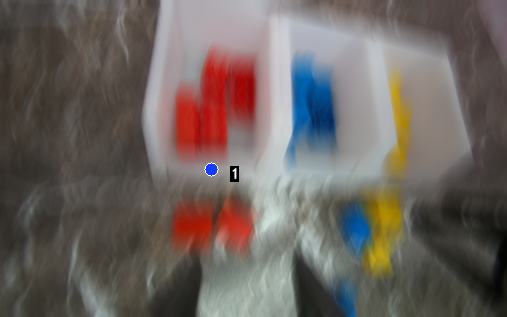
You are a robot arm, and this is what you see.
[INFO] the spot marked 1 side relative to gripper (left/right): left
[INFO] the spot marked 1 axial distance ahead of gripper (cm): 10.1
